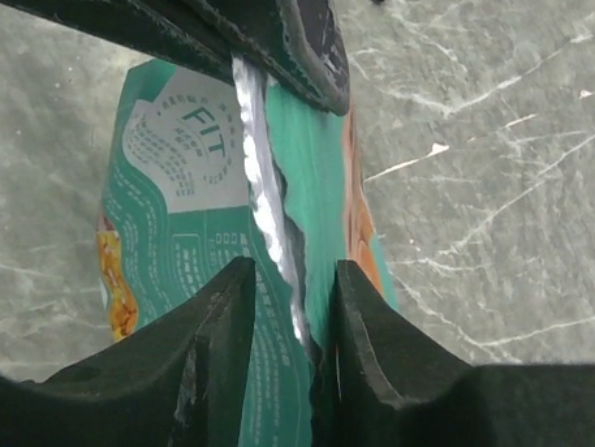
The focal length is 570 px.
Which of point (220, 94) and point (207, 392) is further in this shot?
point (220, 94)

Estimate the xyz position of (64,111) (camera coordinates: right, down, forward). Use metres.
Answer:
(-0.174, -0.084, 0.423)

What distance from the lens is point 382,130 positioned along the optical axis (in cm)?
51.0

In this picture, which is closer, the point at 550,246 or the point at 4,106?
the point at 4,106

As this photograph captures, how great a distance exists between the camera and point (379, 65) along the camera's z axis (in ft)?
1.664

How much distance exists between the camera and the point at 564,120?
58.1cm

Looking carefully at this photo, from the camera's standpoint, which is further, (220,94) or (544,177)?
(544,177)

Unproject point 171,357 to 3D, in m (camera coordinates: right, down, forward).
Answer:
(-0.018, 0.019, 0.082)

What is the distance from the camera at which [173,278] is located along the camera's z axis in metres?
0.233

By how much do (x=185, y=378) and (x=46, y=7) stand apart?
6.2 centimetres

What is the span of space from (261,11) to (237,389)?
0.253 ft

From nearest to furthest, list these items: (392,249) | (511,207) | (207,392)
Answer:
(207,392), (392,249), (511,207)

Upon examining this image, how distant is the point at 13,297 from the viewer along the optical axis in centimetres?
41.8

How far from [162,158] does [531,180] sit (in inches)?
17.86

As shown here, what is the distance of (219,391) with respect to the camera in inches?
3.97

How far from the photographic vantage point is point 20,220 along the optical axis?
41.7cm

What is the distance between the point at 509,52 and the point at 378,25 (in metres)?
0.149

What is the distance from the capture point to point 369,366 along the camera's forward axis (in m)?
0.079

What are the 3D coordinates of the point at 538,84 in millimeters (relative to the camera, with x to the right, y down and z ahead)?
(248, -144, 568)

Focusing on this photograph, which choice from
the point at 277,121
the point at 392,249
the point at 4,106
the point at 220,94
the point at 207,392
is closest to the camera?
the point at 207,392

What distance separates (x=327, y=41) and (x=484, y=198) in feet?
1.541

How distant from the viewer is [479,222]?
1.805 feet
